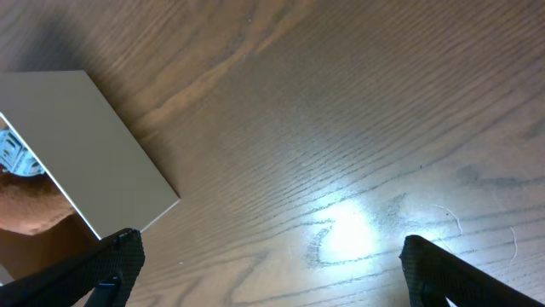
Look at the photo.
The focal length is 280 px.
whats the distance gripper tips -> the brown plush Answer: 33.2cm
